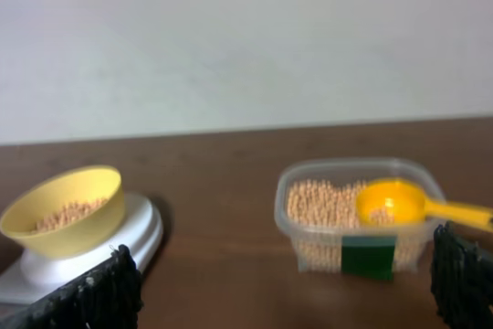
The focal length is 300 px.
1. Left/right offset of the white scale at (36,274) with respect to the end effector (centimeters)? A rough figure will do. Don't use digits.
left by twenty-four centimetres
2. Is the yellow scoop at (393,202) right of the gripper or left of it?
right
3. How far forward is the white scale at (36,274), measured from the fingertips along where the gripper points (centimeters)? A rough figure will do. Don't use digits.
fifteen centimetres
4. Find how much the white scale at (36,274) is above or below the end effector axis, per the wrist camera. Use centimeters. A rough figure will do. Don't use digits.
down by fifteen centimetres
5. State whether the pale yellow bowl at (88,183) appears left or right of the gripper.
left
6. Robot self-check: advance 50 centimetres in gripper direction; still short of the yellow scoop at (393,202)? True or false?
false
